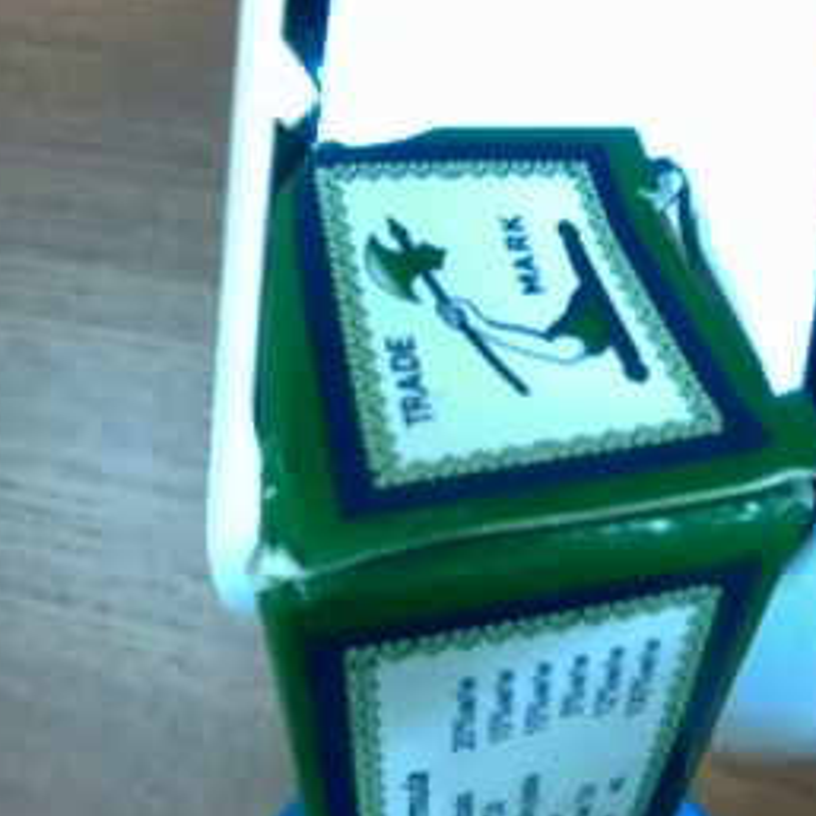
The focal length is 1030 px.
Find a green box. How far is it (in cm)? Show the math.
Pixel: (541, 455)
Edges: (255, 566), (779, 566)
Size in pixels = 779 − 255 = 524 px
Real size ≈ 2.6 cm
Distance = focal length × real size / size in pixels = 1030 × 2.6 / 524 = 5.1 cm
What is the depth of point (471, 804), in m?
0.059
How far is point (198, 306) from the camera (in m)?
0.217
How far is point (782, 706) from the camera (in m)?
0.127
